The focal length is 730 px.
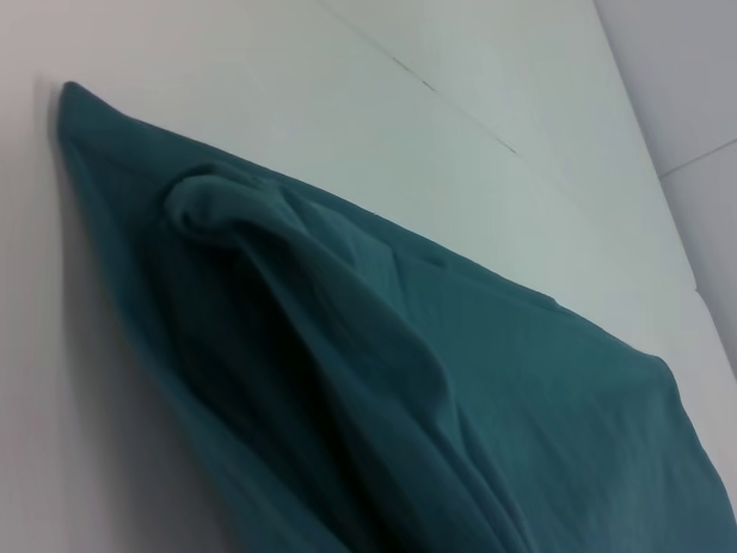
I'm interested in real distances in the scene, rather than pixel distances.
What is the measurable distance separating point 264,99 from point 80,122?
0.109 meters

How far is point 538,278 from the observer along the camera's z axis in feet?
1.671

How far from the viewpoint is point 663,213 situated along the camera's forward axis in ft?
3.073

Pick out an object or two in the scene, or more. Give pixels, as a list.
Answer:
- shirt [410, 379]

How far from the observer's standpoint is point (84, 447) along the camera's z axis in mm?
202

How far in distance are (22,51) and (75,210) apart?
0.188 feet

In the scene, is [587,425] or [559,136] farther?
[559,136]

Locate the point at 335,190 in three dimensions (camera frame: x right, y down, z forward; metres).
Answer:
(-0.016, -0.042, 0.352)

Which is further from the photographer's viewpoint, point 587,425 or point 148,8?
point 587,425

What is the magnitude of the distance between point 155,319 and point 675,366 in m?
0.579

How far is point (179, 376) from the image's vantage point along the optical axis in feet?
0.758

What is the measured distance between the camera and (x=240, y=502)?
0.739ft

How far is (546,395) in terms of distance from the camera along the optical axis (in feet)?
1.378

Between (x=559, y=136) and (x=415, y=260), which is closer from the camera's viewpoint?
(x=415, y=260)

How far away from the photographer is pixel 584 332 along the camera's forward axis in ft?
1.669

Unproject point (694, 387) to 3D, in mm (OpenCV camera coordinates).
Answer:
(315, 107, 710)

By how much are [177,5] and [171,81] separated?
0.046 metres

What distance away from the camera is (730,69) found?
0.982 metres
